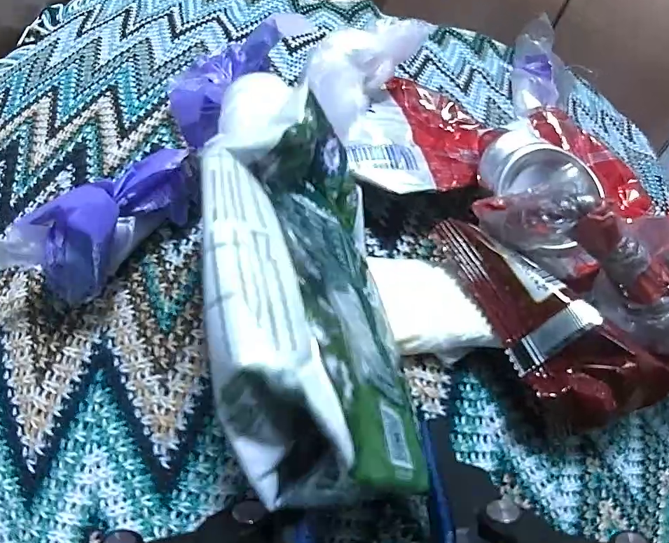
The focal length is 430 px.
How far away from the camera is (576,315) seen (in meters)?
0.123

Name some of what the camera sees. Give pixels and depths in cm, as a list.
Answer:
- crushed can (537, 175): 14.5 cm
- white napkin (432, 301): 14.0 cm

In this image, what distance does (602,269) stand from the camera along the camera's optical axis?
12.7 cm

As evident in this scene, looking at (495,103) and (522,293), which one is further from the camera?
(495,103)

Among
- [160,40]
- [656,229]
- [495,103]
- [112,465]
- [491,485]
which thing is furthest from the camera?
[495,103]

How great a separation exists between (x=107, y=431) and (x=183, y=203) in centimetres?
8.5

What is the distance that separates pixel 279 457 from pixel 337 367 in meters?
0.020

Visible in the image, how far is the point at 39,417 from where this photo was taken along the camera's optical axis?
103 millimetres

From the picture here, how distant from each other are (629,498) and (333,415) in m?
0.144

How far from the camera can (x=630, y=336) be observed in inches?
4.63

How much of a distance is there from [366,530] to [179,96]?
0.158 metres

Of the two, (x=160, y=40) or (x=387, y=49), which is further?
(x=160, y=40)

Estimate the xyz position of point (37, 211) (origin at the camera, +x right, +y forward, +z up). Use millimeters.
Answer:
(-89, 106, 20)

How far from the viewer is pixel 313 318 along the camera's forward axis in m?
0.083

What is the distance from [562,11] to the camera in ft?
2.772

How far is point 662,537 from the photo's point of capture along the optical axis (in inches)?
4.50

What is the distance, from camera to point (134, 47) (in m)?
0.243

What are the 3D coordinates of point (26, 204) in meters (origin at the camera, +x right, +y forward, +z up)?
(-0.131, 0.147, 0.032)
